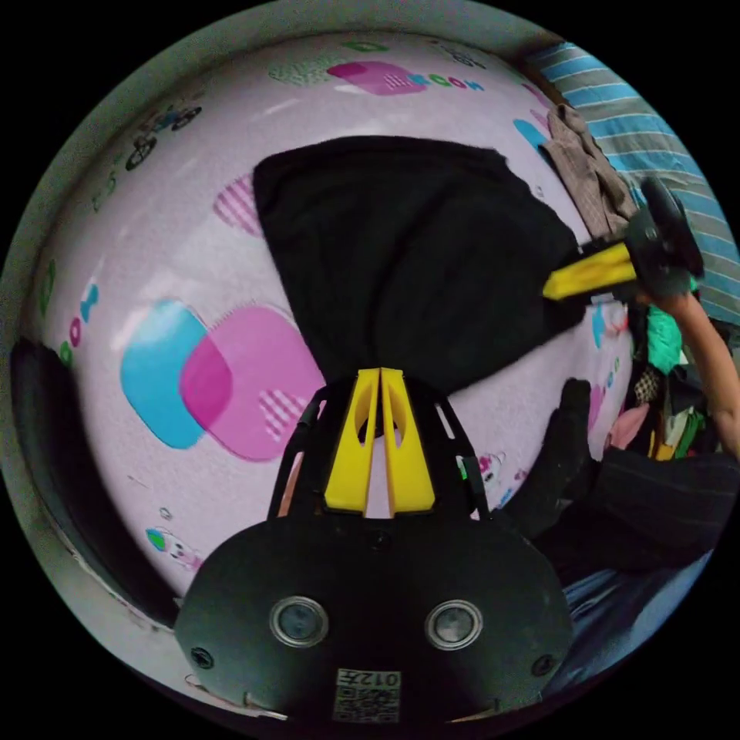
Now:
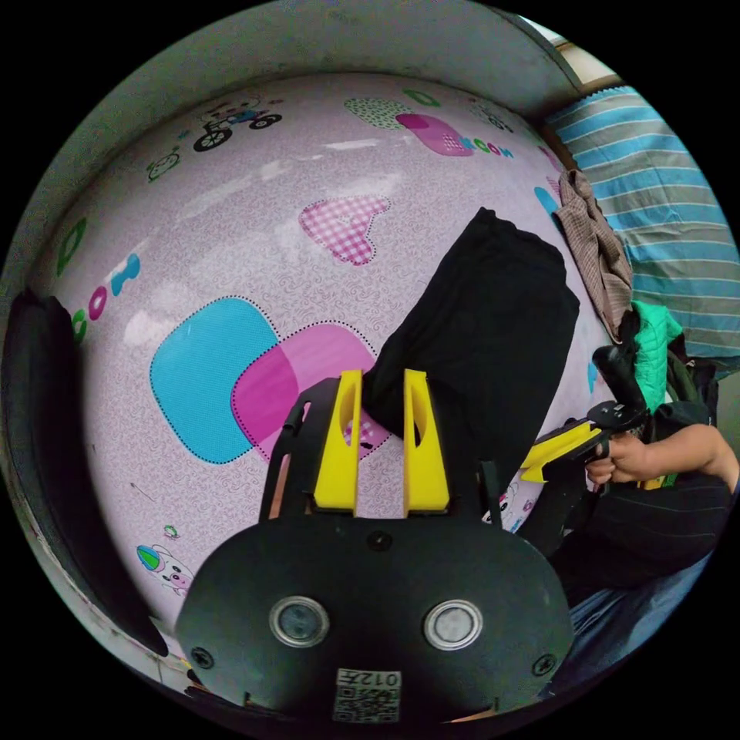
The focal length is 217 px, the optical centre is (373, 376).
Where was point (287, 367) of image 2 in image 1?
[218, 356]
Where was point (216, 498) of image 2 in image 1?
[190, 479]
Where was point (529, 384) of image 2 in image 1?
[506, 344]
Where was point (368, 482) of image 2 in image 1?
hidden
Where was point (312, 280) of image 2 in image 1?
[229, 265]
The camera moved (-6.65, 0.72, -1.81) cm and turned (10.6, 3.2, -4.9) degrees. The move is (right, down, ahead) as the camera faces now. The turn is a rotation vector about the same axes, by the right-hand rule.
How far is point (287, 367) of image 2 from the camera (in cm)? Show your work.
Match in image 1: (218, 356)
Lens distortion: too large to triangulate
Depth by eye ≈ 16.4 cm
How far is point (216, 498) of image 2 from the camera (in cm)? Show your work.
Match in image 1: (190, 479)
Lens distortion: too large to triangulate
Depth by eye ≈ 14.9 cm
